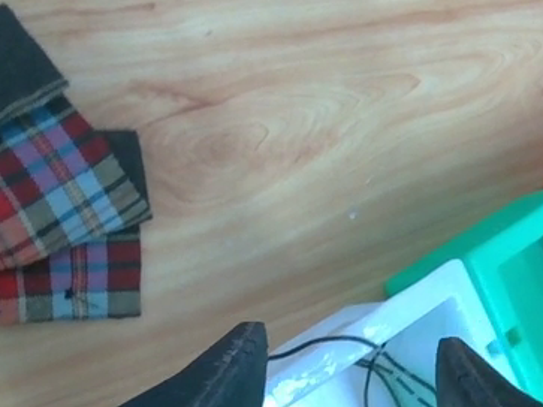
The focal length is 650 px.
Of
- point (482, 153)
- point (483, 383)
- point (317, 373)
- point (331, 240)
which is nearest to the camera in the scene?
point (483, 383)

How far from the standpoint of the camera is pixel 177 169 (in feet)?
0.884

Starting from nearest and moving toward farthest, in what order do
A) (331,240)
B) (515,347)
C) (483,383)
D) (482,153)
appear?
(483,383), (515,347), (331,240), (482,153)

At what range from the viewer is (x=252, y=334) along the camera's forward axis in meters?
0.139

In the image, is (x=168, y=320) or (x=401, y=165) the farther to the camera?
(x=401, y=165)

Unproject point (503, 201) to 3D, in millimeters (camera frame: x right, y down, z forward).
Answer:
(123, -1, 332)

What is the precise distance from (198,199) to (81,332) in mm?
69

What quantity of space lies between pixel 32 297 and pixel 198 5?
138 mm

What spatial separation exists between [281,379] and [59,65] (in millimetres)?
151

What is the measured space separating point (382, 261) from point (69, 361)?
141 mm

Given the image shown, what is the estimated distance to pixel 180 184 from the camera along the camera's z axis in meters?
0.269

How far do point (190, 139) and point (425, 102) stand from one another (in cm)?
12.3

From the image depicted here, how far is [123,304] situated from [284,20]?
0.476 feet

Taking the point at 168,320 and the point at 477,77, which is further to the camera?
the point at 477,77

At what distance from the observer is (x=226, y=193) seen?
27.6 centimetres

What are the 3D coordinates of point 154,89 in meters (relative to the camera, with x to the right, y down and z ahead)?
(-0.046, -0.045, 0.272)

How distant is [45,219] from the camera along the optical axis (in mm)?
234

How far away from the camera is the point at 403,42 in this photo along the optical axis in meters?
0.325

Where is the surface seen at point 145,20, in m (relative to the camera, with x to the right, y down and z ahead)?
(-0.049, -0.073, 0.276)

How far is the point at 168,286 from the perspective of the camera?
25.9 cm

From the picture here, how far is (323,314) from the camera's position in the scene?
28.2 centimetres

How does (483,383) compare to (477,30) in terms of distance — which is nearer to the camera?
(483,383)

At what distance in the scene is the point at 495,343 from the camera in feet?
0.716
